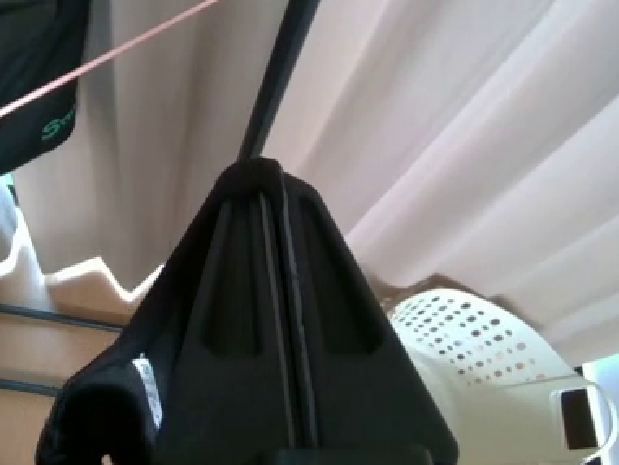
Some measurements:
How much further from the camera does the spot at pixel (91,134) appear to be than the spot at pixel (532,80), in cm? Something like 10.7 cm.
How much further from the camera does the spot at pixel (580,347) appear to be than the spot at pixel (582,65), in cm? Something like 69.6 cm.
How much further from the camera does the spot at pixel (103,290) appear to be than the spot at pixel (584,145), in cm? Something like 46.4 cm.
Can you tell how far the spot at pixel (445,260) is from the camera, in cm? It's about 101.0 cm away.
